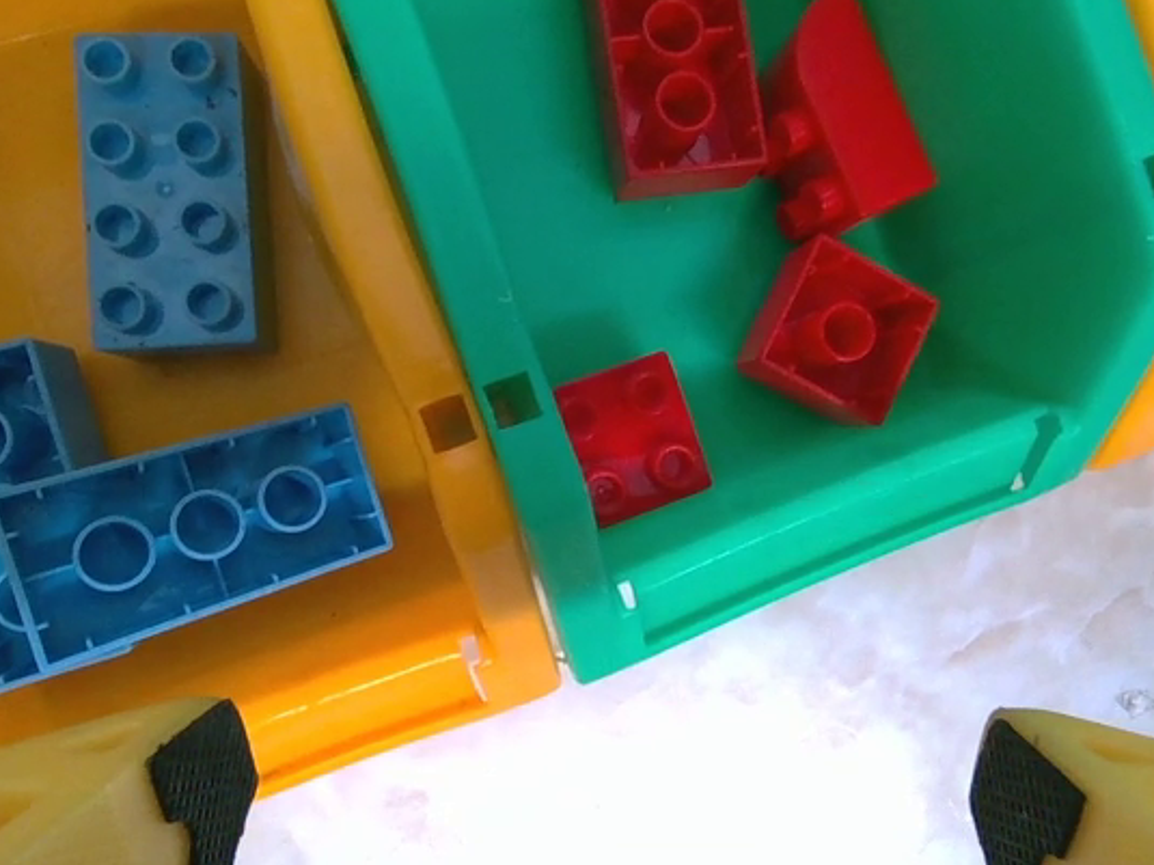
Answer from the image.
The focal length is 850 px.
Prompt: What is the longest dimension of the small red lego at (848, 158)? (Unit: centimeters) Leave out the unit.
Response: 3.9

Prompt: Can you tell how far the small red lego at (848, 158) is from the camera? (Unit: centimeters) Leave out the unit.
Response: 17.7

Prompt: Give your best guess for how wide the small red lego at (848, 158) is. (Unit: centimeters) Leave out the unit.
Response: 2.8

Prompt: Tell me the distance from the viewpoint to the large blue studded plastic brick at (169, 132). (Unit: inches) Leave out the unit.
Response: 6.6

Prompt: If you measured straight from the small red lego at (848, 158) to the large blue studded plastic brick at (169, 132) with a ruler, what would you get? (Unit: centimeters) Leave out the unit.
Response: 13.9

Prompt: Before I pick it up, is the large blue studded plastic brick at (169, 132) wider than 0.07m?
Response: no

